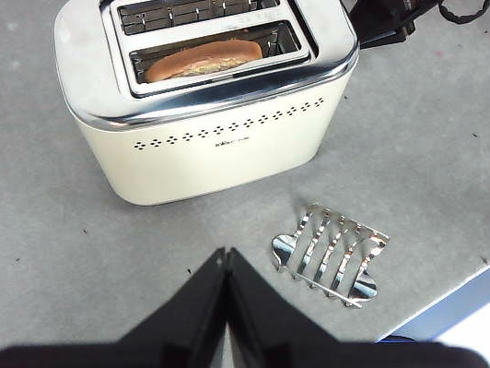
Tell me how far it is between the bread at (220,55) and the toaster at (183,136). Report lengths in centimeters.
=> ~7.1 cm
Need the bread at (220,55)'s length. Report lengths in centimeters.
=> ~9.4 cm
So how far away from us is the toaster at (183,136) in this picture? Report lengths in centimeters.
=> ~34.1 cm
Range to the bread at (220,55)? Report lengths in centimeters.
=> ~32.9 cm
